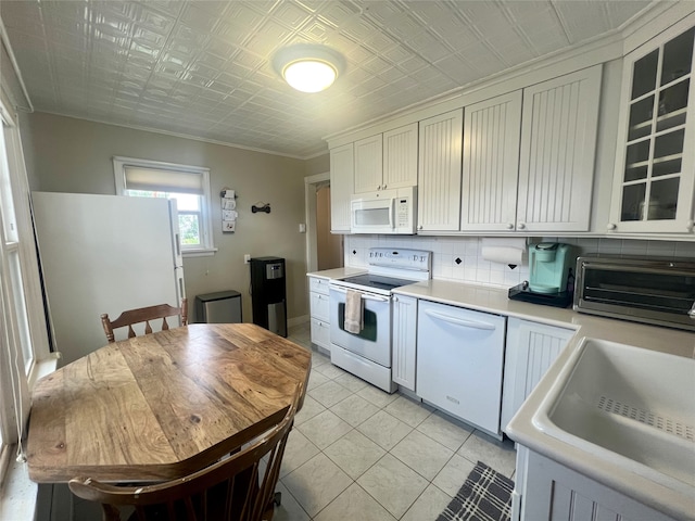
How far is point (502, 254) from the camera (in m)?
2.078
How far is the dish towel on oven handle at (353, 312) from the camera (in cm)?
248.2
